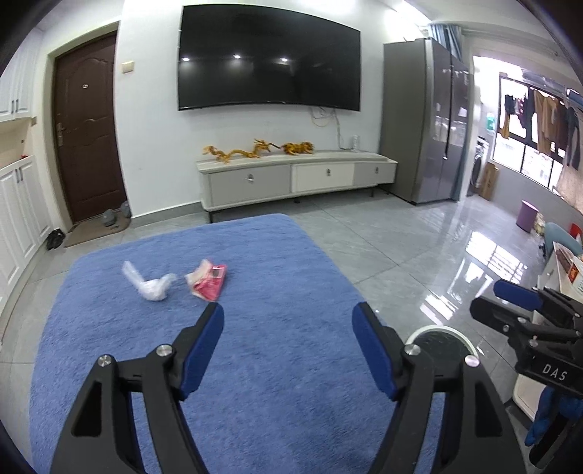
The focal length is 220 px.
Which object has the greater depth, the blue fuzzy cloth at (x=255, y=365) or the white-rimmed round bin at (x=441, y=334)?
The white-rimmed round bin.
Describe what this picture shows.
Black gripper fingers reach over a dark blue surface with two small crumpled items on it, in a bright tiled room with a low white cabinet, a tall grey fridge, a brown door and clothes hanging by a window.
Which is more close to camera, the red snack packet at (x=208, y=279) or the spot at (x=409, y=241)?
The red snack packet at (x=208, y=279).
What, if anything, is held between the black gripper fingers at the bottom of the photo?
Nothing is held between the gripper fingers.
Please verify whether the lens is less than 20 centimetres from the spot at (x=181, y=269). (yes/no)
No.
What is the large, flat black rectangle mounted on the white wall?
It is a television.
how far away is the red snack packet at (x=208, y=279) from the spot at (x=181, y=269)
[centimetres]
10.0 centimetres.
